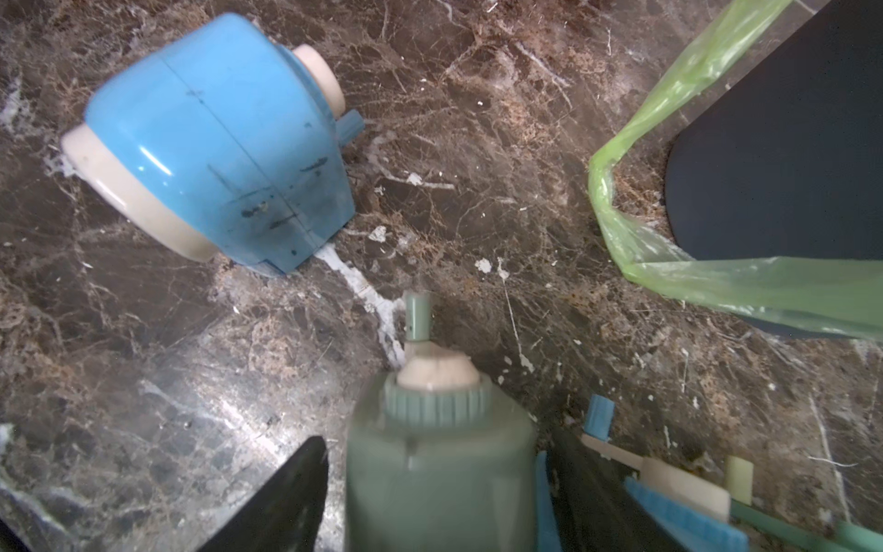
Prompt: What horizontal-and-vertical displacement aligns the gripper with the blue canister? Reply in plain English.
Response: Approximately 6.9 centimetres left and 7.9 centimetres up.

Prompt: Guess how far the blue canister is from the lens. Reply in plain English.
Response: It's 9.0 centimetres away.

